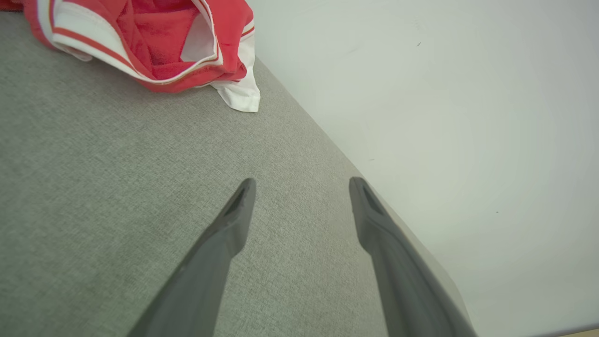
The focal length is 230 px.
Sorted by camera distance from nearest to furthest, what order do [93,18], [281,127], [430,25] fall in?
[93,18] < [281,127] < [430,25]

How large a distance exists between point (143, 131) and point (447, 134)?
68.0 cm

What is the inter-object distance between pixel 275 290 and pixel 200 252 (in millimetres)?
139

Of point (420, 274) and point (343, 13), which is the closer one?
point (420, 274)

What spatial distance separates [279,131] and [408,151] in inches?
18.72

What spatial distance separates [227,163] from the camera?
0.212 metres

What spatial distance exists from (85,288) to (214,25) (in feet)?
0.719

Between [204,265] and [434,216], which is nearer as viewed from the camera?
[204,265]

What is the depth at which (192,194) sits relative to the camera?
17.5 centimetres

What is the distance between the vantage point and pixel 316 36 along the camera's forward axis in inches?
20.65

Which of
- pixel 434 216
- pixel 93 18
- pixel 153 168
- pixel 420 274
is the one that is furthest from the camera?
pixel 434 216

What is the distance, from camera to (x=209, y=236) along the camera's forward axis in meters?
0.074

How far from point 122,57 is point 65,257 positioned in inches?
4.67

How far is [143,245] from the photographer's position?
140 millimetres

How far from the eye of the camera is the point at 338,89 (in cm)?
58.1

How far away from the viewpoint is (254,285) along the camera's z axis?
178 millimetres

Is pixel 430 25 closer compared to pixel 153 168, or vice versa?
pixel 153 168

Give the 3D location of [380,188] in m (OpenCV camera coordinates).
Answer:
(0.254, 0.028, 0.721)

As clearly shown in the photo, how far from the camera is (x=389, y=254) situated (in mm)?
70

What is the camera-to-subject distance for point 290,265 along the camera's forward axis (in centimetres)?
20.9

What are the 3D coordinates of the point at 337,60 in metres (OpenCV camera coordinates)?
(0.090, -0.291, 0.546)

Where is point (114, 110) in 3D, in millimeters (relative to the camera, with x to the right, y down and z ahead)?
(-138, -52, 162)

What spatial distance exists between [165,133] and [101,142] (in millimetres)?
45
